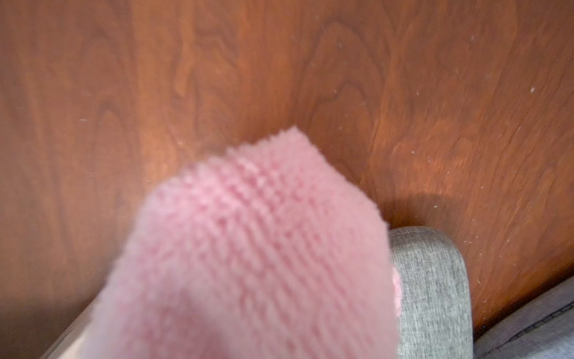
Say the depth of point column 25, row 322. Reply in plain English.
Answer: Depth: 18.7 cm.
Estimate the distance from the camera to point column 527, row 25. Reply in plain English.
Answer: Roughly 12.1 cm.
hey which is further back, point column 509, row 66 or point column 533, row 225
Reply in plain English.
Answer: Point column 533, row 225, by depth.
Estimate how far from the lens point column 500, row 10 is. Reply in plain English.
Answer: It's 11.9 cm away.
Range to point column 453, row 14? Reply in plain English.
Answer: Approximately 12.0 cm.
